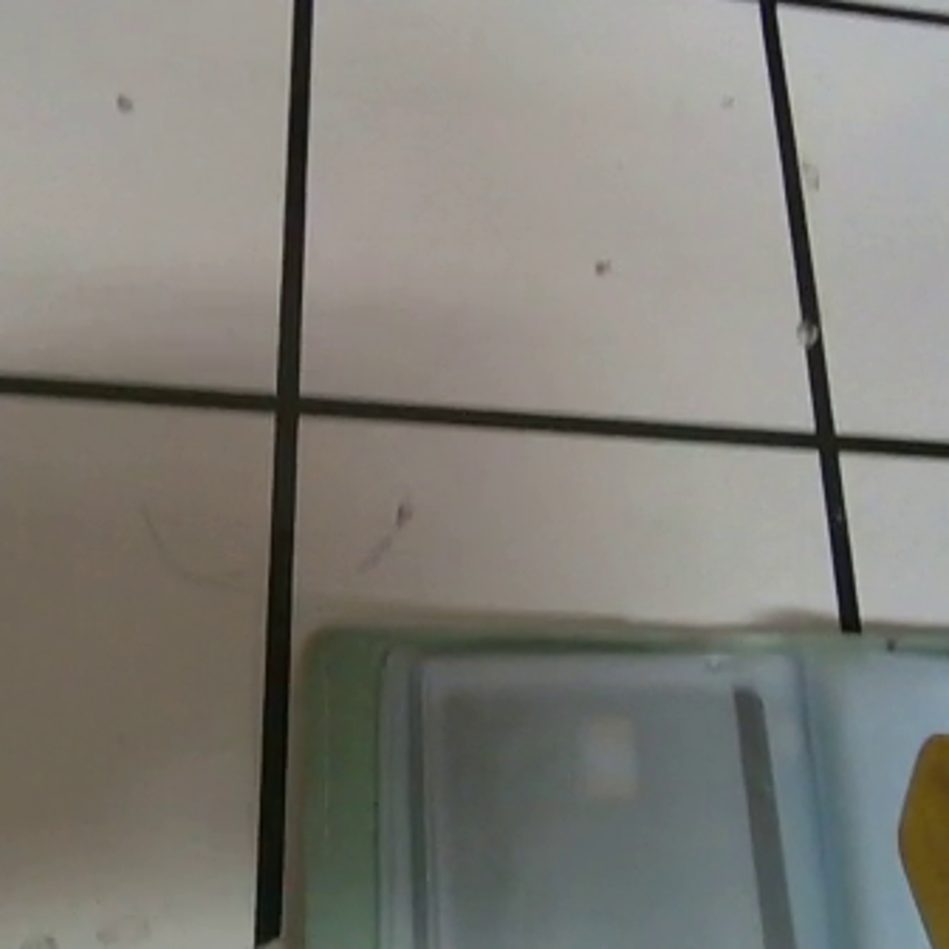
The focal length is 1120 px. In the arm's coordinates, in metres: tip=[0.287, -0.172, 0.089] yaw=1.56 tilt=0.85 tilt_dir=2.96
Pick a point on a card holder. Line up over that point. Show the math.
Card holder: at (571, 826)
Spot straight below the gripper: (252, 797)
Offset right in the picture ≈ 0.048 m
Offset up in the picture ≈ -0.003 m
Picture right, in the arm's axes = (cos(yaw), sin(yaw)) = (cos(1.56), sin(1.56)) = (0.011, 1.000)
Picture up, in the arm's axes = (-sin(yaw), cos(yaw)) = (-1.000, 0.011)
Move = offset right × picture right + offset up × picture up = 0.048 × (0.011, 1.000) + (-0.003) × (-1.000, 0.011) = (0.004, 0.048) m
Target = tip + move = (0.287, -0.172) + (0.004, 0.048) = (0.291, -0.124) m
Length of the move = √(0.004² + 0.048²) = 0.048 m
Already lined up (within 0.02 m)? 0.048 ≥ 0.02, so no
